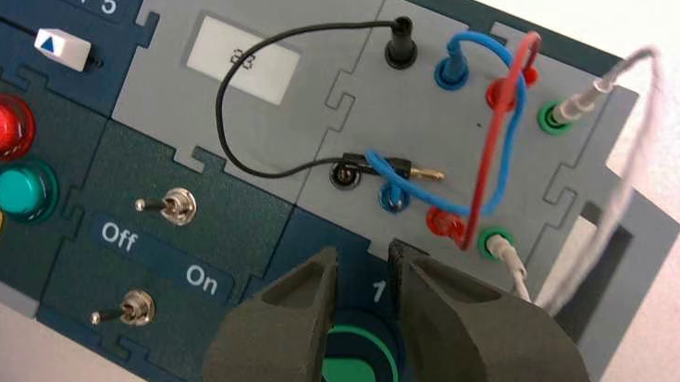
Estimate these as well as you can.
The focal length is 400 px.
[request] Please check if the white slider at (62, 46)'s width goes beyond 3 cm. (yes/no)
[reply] no
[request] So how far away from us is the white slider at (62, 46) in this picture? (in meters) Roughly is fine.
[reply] 0.17 m
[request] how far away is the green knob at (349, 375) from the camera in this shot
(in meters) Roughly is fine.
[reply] 0.15 m
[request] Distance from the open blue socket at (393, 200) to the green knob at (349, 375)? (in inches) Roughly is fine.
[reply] 3 in
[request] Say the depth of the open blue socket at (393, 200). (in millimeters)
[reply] 168 mm
